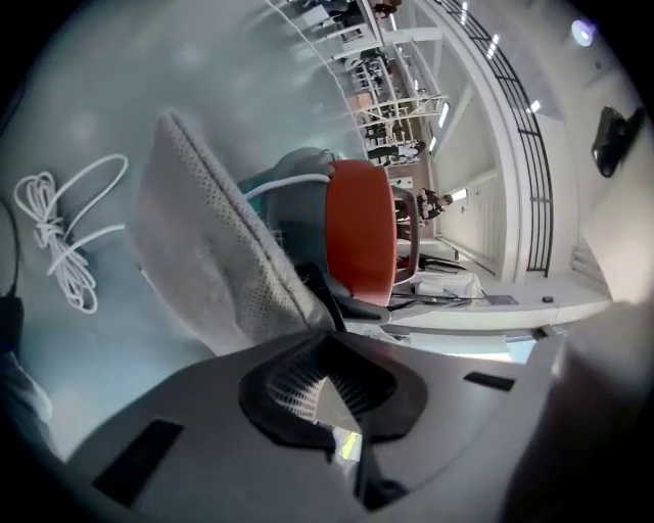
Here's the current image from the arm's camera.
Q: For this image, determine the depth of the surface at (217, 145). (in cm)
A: About 34.5 cm
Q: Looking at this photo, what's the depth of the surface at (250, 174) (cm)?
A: About 46.9 cm
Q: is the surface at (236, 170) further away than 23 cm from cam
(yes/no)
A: Yes
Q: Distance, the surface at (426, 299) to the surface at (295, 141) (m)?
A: About 1.885 m
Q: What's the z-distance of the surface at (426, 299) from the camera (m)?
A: About 1.537 m
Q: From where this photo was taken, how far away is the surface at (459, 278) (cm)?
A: About 145.4 cm
